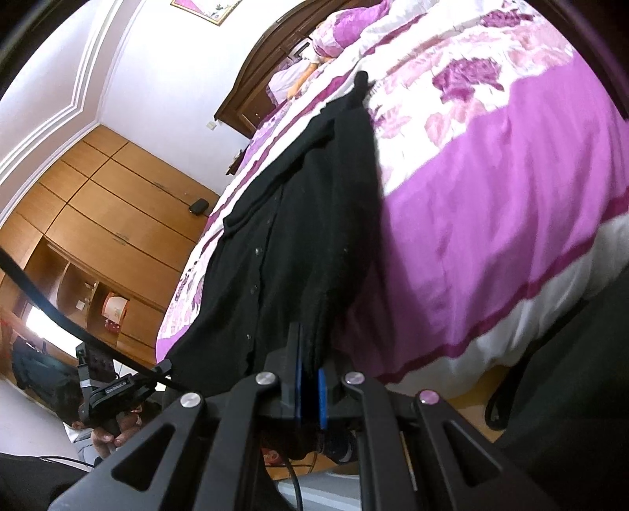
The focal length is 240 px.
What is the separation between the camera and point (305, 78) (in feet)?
3.930

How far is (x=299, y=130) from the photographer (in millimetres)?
496

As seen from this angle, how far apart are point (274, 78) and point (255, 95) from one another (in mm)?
248

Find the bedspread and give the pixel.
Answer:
(491, 196)

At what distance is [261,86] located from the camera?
5.316 feet

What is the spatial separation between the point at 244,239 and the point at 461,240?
32.7 cm

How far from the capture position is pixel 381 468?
0.135 feet

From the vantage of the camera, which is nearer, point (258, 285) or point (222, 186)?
point (258, 285)

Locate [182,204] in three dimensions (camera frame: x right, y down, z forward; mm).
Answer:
(-1358, -722, 2377)

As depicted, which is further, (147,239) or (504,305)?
(147,239)

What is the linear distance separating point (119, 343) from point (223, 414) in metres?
2.445

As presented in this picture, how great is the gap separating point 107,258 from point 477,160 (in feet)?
7.927

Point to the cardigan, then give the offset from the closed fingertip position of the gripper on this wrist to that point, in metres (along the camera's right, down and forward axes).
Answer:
[307,244], offset (0.002, -0.060, 0.103)

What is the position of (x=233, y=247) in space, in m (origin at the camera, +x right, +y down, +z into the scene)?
(-0.124, -0.038, 0.411)

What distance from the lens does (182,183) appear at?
246.6 cm

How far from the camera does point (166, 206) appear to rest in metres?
2.233

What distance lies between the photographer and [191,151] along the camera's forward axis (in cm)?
230.9

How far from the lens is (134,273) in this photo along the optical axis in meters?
1.797

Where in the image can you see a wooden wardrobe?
(98,219)
